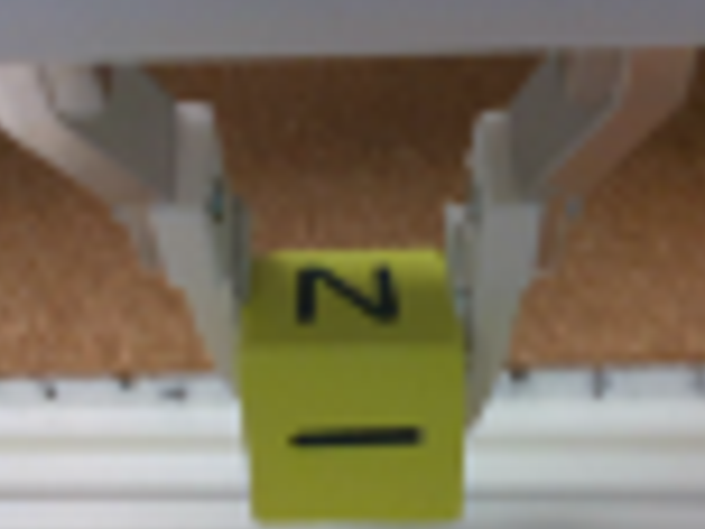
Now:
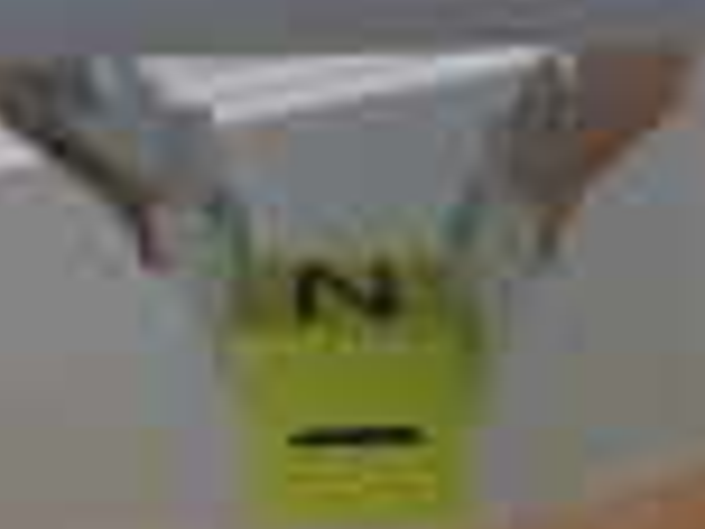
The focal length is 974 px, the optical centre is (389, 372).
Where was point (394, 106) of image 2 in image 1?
out of view
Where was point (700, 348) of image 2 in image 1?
out of view
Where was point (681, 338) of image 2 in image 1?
out of view
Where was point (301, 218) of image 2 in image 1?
out of view
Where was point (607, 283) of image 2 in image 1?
out of view
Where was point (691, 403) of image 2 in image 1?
out of view
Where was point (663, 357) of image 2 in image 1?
out of view
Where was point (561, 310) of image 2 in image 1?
out of view
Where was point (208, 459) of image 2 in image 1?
out of view
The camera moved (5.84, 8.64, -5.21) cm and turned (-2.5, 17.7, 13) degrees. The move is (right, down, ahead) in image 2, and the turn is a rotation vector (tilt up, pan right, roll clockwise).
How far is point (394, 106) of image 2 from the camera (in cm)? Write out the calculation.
Match in image 1: out of view, so can't triangulate
Estimated depth ≈ 28.9 cm
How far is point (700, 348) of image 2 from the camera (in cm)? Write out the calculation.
Match in image 1: out of view, so can't triangulate
Estimated depth ≈ 40.8 cm
